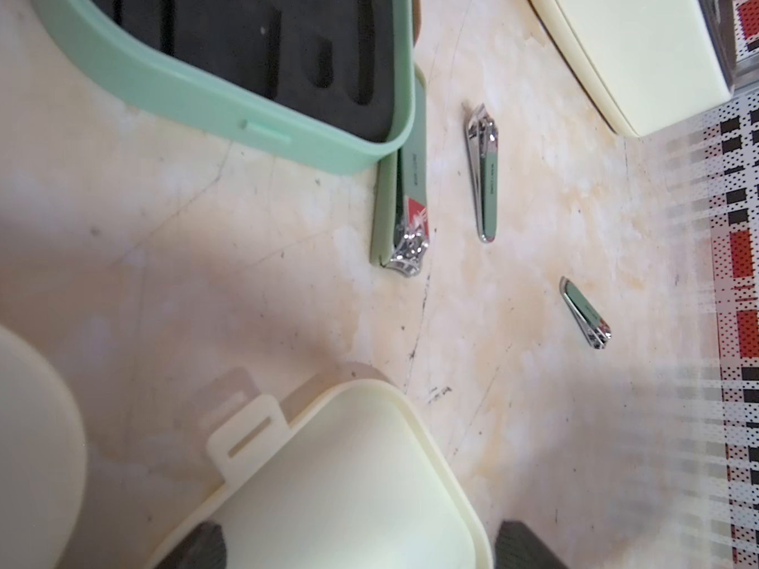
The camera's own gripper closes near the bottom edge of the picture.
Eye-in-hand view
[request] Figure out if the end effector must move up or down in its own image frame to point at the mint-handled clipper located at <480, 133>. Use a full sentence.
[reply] Seen from the hand camera, aiming at the mint-handled clipper located at <480, 133> calls for a shift up.
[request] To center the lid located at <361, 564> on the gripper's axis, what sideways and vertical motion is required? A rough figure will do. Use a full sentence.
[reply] You point straight at the lid located at <361, 564> after moving 0 cm to the right and 3 cm down.
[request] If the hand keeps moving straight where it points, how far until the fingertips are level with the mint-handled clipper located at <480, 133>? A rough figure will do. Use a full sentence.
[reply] The axial distance from the jaws to the mint-handled clipper located at <480, 133> is 14 cm.
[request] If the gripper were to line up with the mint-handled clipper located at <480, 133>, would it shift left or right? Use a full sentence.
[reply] In the photo, the mint-handled clipper located at <480, 133> is found to the right of the gripper.
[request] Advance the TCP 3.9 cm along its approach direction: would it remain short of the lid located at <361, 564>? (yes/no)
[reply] No
